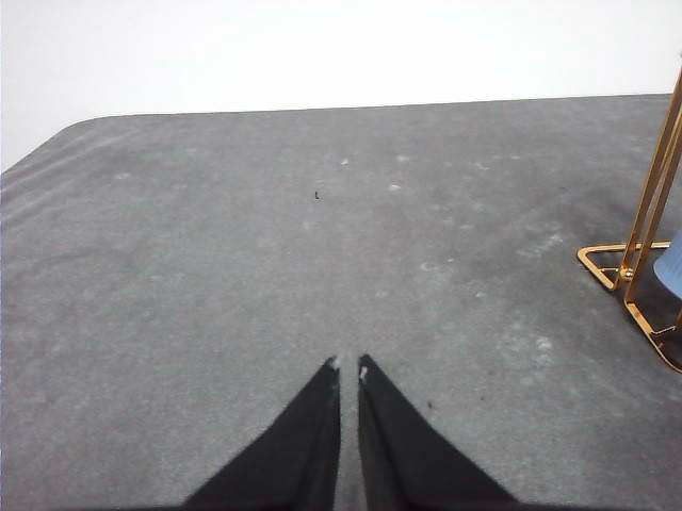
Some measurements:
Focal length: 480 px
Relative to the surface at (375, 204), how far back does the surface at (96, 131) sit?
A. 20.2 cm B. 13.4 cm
A
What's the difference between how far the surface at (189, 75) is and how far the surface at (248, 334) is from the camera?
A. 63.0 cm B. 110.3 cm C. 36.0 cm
C
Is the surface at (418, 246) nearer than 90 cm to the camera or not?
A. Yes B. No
A
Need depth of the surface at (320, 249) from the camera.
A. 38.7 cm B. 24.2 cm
A
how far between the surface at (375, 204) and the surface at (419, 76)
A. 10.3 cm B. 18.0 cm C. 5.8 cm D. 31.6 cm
D
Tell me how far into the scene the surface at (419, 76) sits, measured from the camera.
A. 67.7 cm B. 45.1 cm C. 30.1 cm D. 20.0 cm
A
